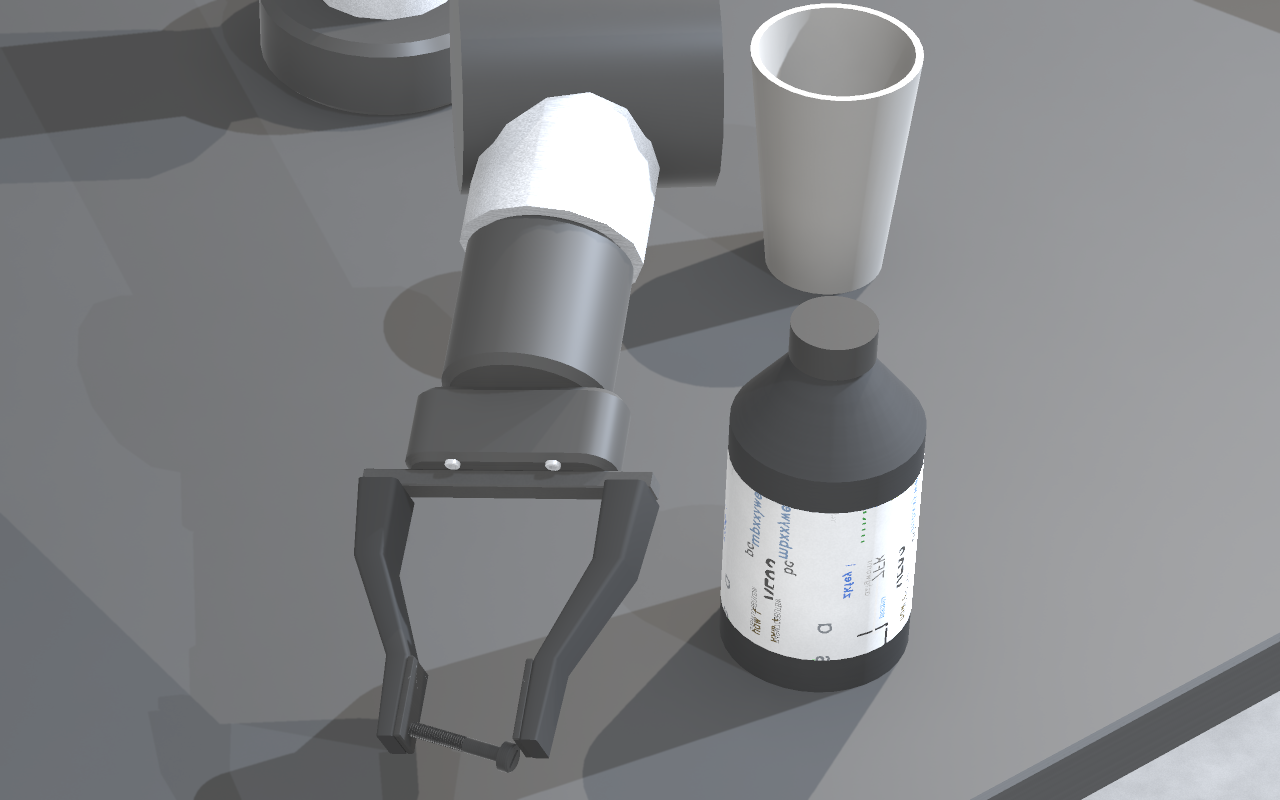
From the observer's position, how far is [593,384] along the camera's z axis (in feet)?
4.658

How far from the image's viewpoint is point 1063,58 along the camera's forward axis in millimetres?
1863

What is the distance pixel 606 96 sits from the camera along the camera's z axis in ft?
4.764

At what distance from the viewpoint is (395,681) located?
138.8cm

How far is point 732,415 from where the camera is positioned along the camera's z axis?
1.515 meters

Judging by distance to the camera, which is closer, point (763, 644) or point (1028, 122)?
point (763, 644)

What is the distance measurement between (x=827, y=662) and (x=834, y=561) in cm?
4.6

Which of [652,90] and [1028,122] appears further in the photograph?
[1028,122]

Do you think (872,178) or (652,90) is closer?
(652,90)

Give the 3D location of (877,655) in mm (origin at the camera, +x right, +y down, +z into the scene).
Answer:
(83, 89, 1548)

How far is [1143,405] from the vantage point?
1.681 metres

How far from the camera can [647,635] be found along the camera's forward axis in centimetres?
157.0

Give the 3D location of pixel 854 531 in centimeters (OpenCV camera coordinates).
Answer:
(7.3, 4.5, 150.5)

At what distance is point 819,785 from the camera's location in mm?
1513

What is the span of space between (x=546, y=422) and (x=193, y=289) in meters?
0.344

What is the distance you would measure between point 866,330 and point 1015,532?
0.163m

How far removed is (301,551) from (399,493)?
0.608 feet
